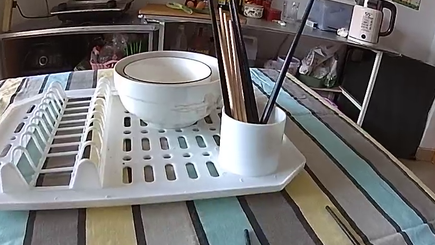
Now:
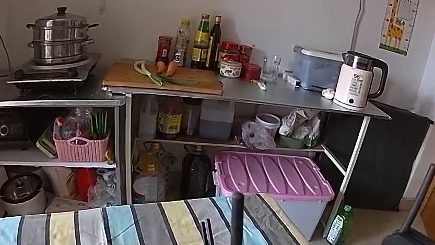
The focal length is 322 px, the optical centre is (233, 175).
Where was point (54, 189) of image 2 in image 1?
hidden
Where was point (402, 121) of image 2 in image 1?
[415, 69]
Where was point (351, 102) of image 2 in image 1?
[363, 37]
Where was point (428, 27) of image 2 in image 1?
out of view
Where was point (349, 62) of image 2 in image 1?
[360, 3]
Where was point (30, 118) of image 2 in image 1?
[68, 49]
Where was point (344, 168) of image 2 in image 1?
[360, 103]
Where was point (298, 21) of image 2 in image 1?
out of view
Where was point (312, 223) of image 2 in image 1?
hidden
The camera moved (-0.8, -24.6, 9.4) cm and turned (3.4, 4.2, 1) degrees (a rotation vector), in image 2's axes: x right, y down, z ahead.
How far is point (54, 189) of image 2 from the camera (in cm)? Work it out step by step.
Match in image 1: hidden, so can't triangulate
Depth ≈ 139.8 cm
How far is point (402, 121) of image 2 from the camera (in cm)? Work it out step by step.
Match in image 1: (415, 69)
Lens distortion: too large to triangulate
Depth ≈ 165.2 cm
